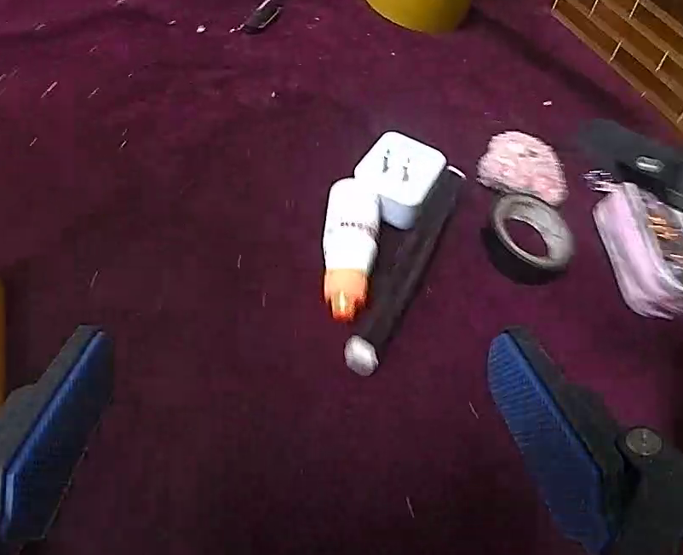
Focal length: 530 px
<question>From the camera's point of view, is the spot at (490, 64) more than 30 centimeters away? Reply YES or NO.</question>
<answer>YES</answer>
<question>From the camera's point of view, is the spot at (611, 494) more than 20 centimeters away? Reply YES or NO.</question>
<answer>NO</answer>
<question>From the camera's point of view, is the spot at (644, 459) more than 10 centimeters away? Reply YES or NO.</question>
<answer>NO</answer>
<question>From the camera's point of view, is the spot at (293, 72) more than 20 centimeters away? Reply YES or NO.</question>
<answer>YES</answer>
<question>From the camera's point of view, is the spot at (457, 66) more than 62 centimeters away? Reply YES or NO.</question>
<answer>NO</answer>
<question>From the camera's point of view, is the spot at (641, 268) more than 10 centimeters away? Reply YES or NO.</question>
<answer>YES</answer>
